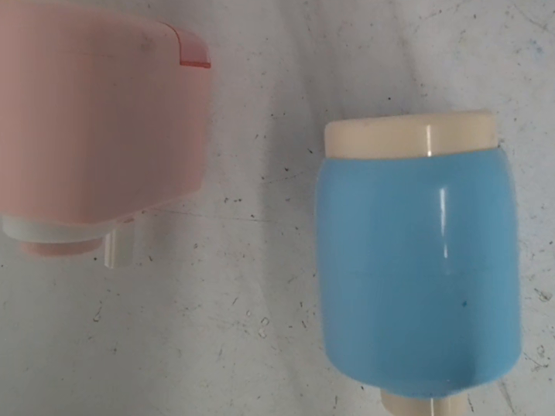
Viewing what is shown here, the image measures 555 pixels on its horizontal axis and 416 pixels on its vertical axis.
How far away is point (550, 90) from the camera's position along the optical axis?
180 millimetres

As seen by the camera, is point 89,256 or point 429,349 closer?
point 429,349

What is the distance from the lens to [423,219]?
123 millimetres

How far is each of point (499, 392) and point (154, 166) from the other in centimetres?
15.5

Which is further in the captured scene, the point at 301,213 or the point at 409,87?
the point at 301,213

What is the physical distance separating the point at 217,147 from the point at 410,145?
112 millimetres

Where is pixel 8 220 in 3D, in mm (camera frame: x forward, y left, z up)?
(165, 81, -3)

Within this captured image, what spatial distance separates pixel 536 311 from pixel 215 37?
16.2cm

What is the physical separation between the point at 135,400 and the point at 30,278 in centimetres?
7.3

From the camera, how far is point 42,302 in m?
0.260

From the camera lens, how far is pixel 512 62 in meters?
0.182

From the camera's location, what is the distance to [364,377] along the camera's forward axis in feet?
0.443

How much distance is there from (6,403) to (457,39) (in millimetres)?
265

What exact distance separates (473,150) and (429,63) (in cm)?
7.6

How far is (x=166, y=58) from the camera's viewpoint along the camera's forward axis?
0.175 meters

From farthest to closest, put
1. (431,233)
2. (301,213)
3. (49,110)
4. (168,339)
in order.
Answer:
(168,339) > (301,213) > (49,110) > (431,233)

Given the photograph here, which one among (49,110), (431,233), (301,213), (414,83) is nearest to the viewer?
(431,233)

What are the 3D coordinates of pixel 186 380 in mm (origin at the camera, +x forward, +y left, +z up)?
(245, 39, -71)

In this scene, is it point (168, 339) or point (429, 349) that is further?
point (168, 339)

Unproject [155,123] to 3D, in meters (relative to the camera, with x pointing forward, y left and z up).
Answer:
(0.179, 0.041, 0.028)

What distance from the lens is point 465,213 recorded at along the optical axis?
12.2 cm

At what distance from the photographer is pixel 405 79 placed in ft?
0.636

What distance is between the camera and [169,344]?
244 millimetres
